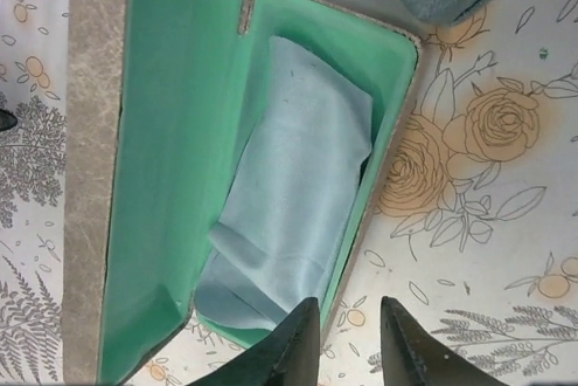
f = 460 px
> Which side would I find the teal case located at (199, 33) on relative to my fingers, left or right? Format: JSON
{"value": "left"}
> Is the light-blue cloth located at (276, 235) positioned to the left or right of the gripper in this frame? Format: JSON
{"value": "left"}
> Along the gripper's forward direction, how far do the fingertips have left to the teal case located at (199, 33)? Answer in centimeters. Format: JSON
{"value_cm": 7}
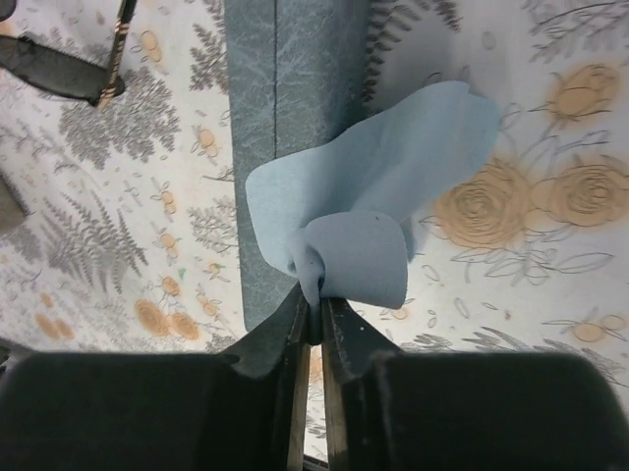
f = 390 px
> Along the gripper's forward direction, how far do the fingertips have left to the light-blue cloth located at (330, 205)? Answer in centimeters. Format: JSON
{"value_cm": 3}
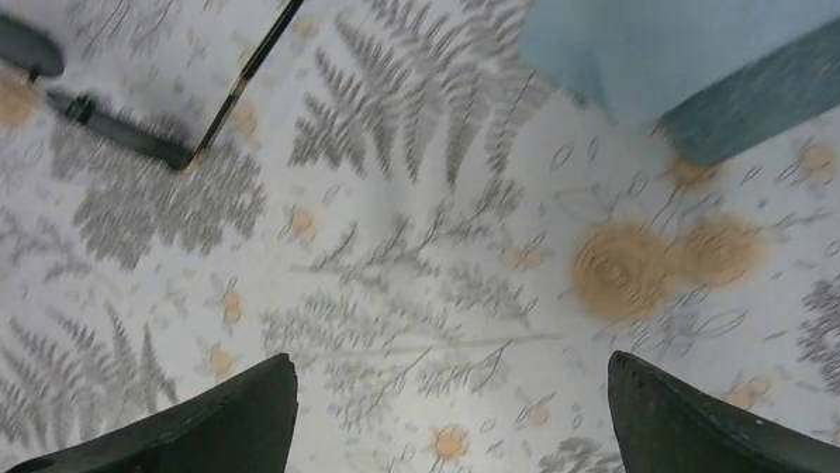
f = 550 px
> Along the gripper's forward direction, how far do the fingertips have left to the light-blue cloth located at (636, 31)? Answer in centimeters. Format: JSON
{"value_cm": 12}
